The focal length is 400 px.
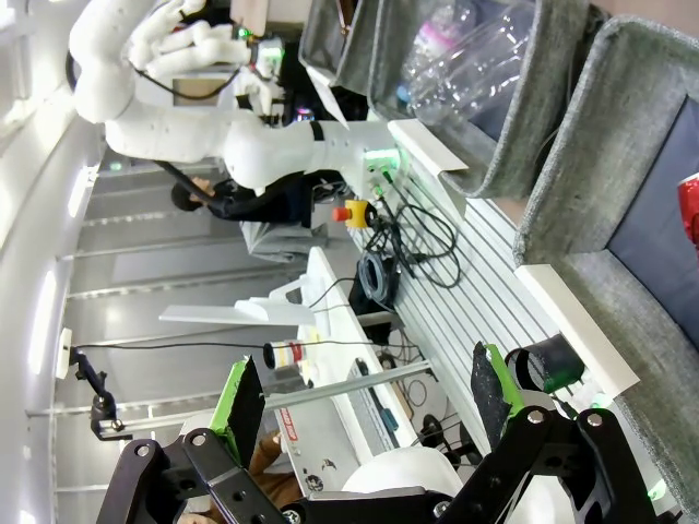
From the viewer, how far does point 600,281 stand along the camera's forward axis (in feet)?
0.889

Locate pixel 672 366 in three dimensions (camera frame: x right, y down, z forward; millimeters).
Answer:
(235, 66, 209)

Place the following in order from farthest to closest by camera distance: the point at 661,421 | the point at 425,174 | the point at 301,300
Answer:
1. the point at 301,300
2. the point at 425,174
3. the point at 661,421

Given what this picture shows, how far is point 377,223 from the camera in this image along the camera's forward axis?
2.955 feet

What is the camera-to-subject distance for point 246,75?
1.652 m

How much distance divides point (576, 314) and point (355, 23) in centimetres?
49.9

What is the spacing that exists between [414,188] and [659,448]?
0.662 meters

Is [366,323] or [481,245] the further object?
[366,323]

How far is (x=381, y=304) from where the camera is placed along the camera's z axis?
3.003 feet

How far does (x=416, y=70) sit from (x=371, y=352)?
0.589m

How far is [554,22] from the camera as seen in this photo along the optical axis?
269mm

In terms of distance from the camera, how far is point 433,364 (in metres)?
0.779

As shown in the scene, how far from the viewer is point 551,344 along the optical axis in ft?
1.477

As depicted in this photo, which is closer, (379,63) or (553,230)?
(553,230)

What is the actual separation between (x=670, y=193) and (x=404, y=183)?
577mm

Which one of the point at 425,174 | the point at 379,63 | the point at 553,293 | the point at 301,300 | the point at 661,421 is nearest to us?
the point at 661,421

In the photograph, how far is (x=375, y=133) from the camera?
787mm

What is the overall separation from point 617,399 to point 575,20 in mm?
329

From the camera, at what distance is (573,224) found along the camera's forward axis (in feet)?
0.898

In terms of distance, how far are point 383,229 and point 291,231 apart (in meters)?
1.735

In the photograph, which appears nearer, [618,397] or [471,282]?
[618,397]

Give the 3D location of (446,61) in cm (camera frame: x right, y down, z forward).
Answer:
(13.1, -26.8, 44.5)

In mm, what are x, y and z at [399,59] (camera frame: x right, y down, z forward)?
(81, -308, 513)
